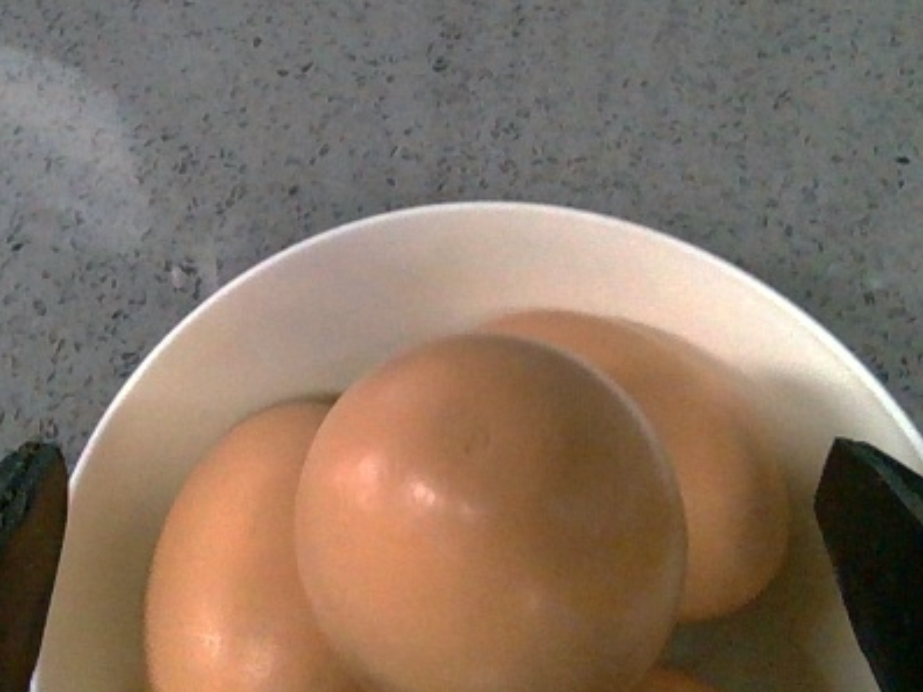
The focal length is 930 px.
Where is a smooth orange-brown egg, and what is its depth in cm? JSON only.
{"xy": [698, 402], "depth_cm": 13.0}
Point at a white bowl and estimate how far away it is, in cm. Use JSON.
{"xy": [382, 284], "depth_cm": 15.0}
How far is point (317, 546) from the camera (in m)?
0.097
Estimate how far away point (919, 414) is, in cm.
16.8
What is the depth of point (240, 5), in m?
0.261
